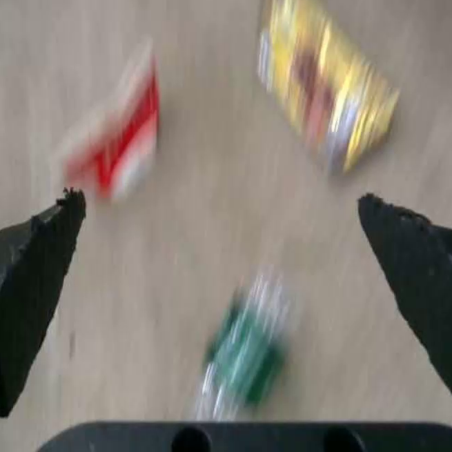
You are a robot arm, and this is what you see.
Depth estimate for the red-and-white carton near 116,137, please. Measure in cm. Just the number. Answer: 44.3
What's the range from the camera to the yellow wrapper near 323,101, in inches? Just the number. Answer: 14.0
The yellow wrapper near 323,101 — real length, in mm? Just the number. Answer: 193
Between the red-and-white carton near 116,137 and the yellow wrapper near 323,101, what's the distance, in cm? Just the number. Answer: 25.6
